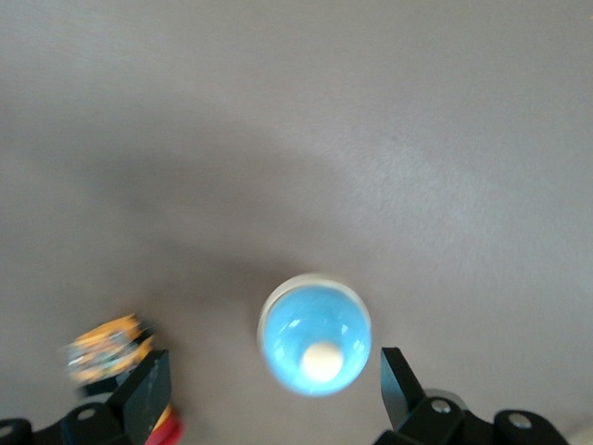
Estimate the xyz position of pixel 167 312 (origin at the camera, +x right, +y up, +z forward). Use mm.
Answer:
(-78, -53, 212)

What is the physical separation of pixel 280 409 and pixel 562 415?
180 mm

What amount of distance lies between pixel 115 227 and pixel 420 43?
19.8cm

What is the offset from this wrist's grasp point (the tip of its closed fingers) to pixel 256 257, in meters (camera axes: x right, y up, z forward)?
(-0.014, 0.040, 0.044)

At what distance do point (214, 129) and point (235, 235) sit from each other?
0.197ft

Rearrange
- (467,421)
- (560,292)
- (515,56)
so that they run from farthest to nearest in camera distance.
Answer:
1. (560,292)
2. (515,56)
3. (467,421)

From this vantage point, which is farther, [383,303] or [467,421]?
[383,303]

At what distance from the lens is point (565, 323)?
0.217 metres

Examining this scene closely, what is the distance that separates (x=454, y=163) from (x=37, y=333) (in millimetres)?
264

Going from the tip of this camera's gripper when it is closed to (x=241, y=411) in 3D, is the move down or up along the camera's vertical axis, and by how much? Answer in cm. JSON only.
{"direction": "down", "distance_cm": 5.8}

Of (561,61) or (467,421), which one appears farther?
(561,61)

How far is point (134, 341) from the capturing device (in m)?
0.195

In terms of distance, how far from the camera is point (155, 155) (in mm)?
198

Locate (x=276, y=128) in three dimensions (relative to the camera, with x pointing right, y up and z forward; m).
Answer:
(-0.012, 0.053, 0.197)

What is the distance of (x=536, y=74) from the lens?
0.195 metres

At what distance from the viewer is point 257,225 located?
205mm

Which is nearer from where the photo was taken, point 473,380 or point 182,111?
point 182,111

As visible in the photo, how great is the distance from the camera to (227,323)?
8.43 inches

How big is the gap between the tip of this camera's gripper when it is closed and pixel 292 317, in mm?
25

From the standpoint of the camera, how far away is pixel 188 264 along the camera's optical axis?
0.683ft

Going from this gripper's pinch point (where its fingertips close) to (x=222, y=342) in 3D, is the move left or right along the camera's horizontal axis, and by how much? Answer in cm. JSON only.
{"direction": "left", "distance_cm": 3.5}

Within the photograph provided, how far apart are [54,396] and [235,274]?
0.138 meters

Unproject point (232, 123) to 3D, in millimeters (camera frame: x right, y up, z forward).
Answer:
(-36, 55, 197)

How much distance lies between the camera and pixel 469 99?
0.196 metres

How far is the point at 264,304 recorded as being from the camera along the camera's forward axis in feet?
0.699

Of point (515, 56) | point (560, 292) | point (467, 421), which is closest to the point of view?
point (467, 421)

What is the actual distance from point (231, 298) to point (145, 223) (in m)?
0.066
